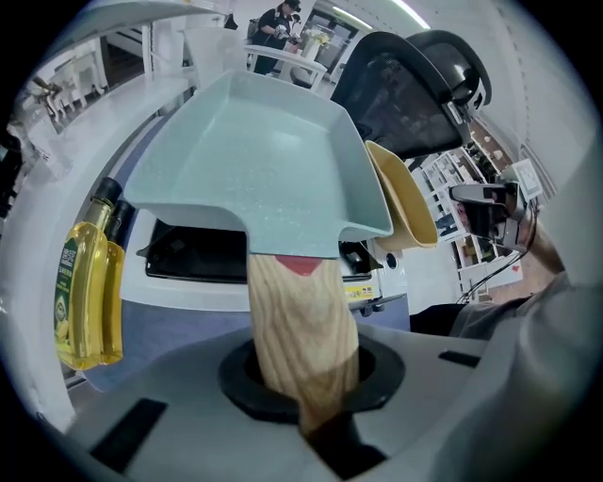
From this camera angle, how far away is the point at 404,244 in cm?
15.0

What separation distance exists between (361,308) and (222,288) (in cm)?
14.3

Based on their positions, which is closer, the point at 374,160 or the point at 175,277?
the point at 175,277

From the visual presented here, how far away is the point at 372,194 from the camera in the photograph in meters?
0.126

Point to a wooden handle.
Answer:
(297, 321)

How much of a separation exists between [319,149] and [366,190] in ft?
0.249

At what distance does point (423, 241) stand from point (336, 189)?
168 mm

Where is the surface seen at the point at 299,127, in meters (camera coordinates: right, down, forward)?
(-0.006, -0.147, 0.151)

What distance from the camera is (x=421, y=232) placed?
192mm

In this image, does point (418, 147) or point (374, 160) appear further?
point (418, 147)

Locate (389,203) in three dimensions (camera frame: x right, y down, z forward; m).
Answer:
(0.095, -0.044, 0.141)

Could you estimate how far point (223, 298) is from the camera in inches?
3.73

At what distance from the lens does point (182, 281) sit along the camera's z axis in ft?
0.279

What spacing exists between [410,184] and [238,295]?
29.7cm

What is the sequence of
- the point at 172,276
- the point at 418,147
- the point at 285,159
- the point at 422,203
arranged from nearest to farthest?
the point at 172,276 < the point at 285,159 < the point at 422,203 < the point at 418,147

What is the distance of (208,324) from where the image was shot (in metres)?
0.138

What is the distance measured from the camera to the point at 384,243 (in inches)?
6.54

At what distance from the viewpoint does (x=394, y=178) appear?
226 mm
